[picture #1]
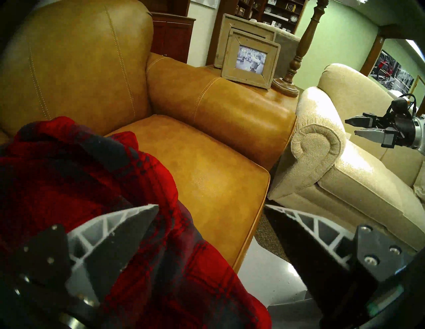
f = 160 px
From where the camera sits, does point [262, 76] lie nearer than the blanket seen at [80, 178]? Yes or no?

No.

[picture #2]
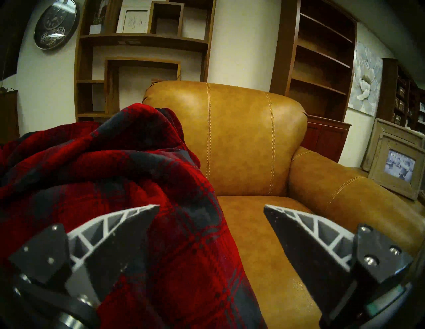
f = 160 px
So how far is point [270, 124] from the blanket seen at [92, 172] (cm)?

67.1

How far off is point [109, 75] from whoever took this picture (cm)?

118.0

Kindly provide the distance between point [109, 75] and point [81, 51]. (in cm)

34.5

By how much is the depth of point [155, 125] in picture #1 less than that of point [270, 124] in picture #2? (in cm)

12.9

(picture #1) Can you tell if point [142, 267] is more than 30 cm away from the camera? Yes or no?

No.

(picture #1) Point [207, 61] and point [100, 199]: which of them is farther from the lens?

point [207, 61]

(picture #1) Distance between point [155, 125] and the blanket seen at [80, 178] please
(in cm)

43.5

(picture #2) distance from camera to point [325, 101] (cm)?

186.0

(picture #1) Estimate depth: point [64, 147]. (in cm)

15.7

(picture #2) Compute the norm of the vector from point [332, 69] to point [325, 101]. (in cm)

41.1

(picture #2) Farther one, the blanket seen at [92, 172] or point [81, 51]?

point [81, 51]

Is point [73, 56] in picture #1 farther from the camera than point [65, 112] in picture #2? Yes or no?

No.

